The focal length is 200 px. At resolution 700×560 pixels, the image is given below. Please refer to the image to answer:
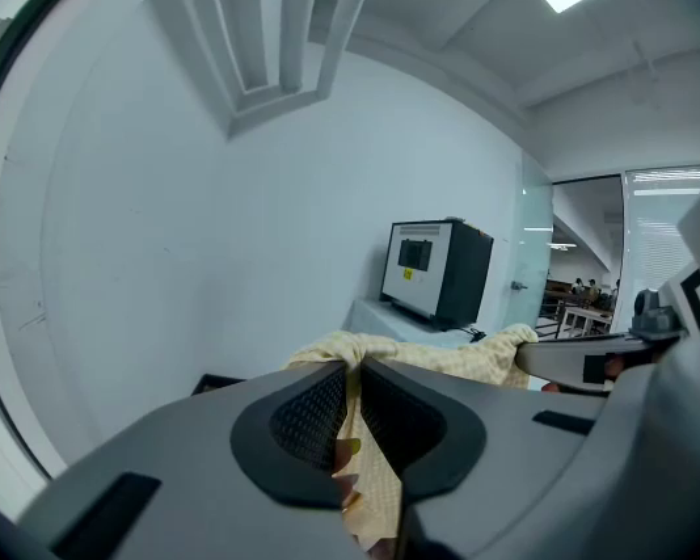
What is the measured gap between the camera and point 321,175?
1078 mm

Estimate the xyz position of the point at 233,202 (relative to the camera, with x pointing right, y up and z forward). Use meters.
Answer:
(-0.666, 0.432, 0.981)

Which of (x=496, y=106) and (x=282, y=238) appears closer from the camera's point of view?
(x=282, y=238)

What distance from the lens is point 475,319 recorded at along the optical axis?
0.951 metres

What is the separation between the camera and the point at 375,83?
1025 millimetres

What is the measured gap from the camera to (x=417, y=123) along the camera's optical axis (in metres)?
1.153

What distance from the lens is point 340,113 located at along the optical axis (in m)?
1.020

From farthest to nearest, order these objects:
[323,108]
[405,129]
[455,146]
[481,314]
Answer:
[481,314]
[455,146]
[405,129]
[323,108]

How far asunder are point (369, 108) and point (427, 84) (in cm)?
67.6

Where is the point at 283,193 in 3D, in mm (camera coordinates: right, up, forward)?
(-386, 498, 1046)

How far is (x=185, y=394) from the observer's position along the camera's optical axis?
0.816m

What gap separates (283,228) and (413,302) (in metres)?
0.813

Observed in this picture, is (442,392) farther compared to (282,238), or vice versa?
(282,238)

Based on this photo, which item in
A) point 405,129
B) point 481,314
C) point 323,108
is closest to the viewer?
point 323,108

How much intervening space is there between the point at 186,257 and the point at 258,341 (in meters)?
0.648

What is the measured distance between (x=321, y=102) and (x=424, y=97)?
0.837 metres

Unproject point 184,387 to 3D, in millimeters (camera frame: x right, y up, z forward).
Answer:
(-870, -590, 807)

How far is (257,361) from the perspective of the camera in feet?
3.868

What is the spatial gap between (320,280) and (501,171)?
1.921 m

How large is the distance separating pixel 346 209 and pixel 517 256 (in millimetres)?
1734

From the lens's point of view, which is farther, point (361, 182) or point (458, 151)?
point (458, 151)

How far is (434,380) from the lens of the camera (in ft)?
0.269

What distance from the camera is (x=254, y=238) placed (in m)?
1.051
